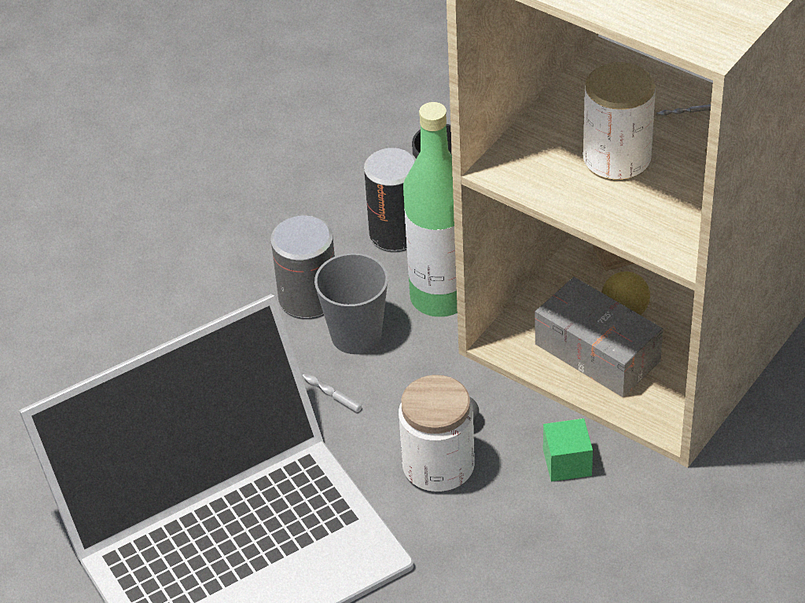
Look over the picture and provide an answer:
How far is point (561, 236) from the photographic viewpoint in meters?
2.559

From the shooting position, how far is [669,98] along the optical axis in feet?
7.616

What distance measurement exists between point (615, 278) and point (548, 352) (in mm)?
119

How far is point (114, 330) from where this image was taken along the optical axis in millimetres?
2521

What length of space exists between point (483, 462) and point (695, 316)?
0.336 metres

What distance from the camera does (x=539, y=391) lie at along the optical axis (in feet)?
7.940

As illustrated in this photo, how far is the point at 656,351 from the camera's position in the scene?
240.8 cm

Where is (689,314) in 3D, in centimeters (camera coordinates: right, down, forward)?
(34.4, 1.6, 248.3)

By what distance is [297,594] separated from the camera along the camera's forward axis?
222.9 centimetres

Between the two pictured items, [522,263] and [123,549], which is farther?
[522,263]

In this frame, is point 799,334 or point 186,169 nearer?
point 799,334

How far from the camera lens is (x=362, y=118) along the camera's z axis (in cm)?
276.4

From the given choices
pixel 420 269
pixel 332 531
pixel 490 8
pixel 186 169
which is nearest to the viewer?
pixel 490 8

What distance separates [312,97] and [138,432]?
69.7 centimetres

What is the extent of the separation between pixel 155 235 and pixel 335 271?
0.293m

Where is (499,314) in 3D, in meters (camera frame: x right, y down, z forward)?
(0.117, 0.016, 2.497)

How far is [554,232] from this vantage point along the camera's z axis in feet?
8.313
